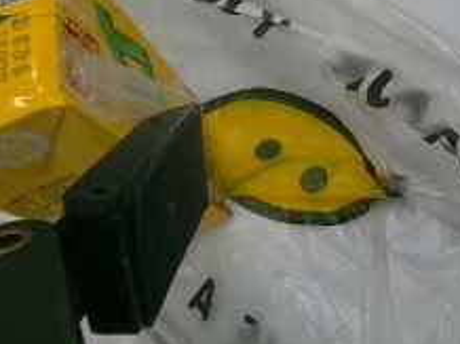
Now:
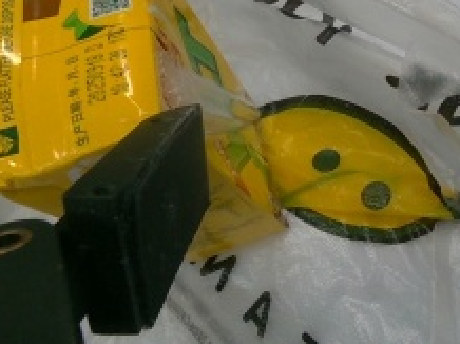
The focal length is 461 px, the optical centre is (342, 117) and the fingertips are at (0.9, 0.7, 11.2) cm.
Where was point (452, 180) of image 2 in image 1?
[384, 160]
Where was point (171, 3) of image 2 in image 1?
out of view
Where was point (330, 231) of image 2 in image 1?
[271, 216]
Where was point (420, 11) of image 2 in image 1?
out of view
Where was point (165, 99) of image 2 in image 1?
[70, 80]
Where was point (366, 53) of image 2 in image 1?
[299, 44]
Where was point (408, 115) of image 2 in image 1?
[341, 100]
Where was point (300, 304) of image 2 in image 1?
[243, 288]
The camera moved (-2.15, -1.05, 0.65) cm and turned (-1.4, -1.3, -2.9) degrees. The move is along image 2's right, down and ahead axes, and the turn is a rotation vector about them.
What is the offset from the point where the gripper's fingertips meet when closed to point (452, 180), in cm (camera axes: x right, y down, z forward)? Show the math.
Match in image 1: (384, 160)
Lens distortion: small
Corrected for the turn = (384, 160) rotated by (1.4, 1.3, 2.9) degrees = (393, 151)
Parallax in x = 393 − 452 = -59 px
Pixels from centre = 393 − 342 = 51 px
Depth = (focal length × move right − pixels from centre × move ahead) ÷ parallax = (461 × (-2.15) − 51 × 0.65) ÷ (-59) = (-991.15 − 33.15) ÷ (-59) = -1024.3 ÷ (-59) = 17.4 cm
Right of the camera = (x − centre x) × depth ÷ focal length = (452 − 342) × 17.4 ÷ 461 = 4.2 cm
Down from the camera = (y − centre y) × depth ÷ focal length = (180 − 117) × 17.4 ÷ 461 = 2.4 cm
From the fingertips = (right, down, depth) − fingertips = (4.2, 2.4, 17.4) − (0.9, 0.7, 11.2) = (3.3, 1.7, 6.2) cm
Would closing now pinch that exact spot? no
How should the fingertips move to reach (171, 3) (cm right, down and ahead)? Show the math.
Match in image 1: out of view, so can't triangulate
Depth by eye ≈ 12.9 cm
Right of the camera = (x − centre x) × depth ÷ focal length = (171 − 342) × 12.9 ÷ 461 = -4.8 cm
Down from the camera = (y − centre y) × depth ÷ focal length = (3 − 117) × 12.9 ÷ 461 = -3.2 cm
From the fingertips = (right, down, depth) − fingertips = (-4.8, -3.2, 12.9) − (0.9, 0.7, 11.2) = (-5.7, -3.9, 1.7) cm
Would closing now pinch that exact spot? no
